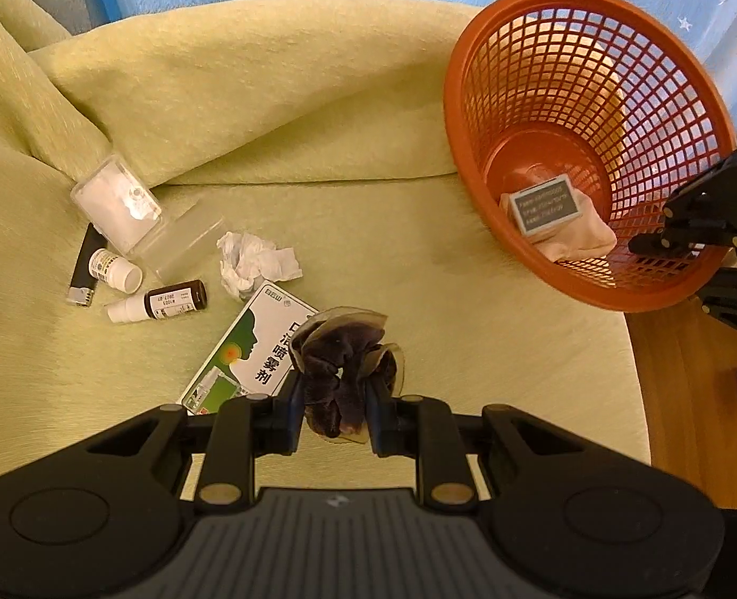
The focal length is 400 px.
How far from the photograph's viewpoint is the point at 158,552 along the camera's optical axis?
0.145 ft

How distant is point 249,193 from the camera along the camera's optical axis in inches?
13.68

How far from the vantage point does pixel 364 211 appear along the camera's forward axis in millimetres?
357

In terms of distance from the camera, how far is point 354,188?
366 mm

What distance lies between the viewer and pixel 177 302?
272 mm

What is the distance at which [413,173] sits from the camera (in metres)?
0.37

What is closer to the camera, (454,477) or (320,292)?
(454,477)

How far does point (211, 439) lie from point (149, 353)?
241mm

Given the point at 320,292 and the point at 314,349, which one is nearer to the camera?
the point at 314,349

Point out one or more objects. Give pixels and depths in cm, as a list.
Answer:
- green sofa seat [400, 245]: 34.8 cm

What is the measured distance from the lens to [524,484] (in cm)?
6.4

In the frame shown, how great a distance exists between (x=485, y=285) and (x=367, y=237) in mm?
112

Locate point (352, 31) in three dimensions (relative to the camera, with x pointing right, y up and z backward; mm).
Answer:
(-9, 192, -242)

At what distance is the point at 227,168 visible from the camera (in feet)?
1.08

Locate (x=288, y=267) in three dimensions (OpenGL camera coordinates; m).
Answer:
(-0.058, 0.024, -0.287)

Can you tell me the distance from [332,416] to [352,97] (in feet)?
0.84

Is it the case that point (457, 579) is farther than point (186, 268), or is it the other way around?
point (186, 268)

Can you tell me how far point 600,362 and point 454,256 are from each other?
0.18 m
